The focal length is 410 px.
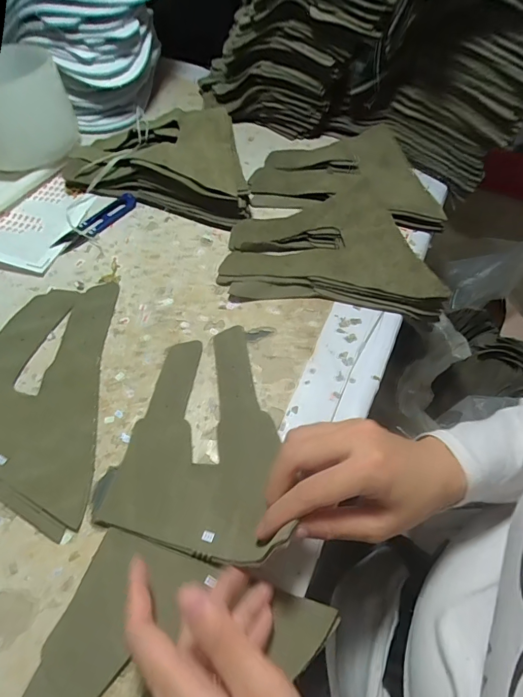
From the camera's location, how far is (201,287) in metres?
0.397

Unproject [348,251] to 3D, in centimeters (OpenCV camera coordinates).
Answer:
(8.5, -9.6, 40.1)

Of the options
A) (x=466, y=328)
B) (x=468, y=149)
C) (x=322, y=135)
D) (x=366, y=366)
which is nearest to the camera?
(x=366, y=366)

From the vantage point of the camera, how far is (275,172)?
0.485 m

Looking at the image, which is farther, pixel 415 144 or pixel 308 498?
pixel 415 144

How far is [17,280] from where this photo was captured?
1.308 feet

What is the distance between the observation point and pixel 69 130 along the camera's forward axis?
46.5 cm

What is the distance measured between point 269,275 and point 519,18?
0.305 m

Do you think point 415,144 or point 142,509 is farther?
point 415,144

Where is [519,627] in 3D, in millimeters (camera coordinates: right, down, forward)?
(113, 123, 178)

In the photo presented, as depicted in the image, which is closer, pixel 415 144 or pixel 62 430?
pixel 62 430

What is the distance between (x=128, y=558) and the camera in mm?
263

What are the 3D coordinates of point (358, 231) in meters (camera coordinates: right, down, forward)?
(0.098, -0.118, 0.408)

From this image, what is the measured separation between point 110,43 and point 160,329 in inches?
14.10

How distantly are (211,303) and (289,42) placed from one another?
322mm

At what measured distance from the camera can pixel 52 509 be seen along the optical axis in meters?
0.282

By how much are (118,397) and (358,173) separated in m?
0.360

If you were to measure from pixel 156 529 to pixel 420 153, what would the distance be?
1.589 feet

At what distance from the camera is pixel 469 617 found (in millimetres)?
244

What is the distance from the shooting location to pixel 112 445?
30.9 centimetres

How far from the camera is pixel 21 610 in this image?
0.251 meters

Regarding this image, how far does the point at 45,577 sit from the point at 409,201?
18.17 inches

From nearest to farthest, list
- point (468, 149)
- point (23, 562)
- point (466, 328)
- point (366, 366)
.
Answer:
point (23, 562) → point (366, 366) → point (468, 149) → point (466, 328)
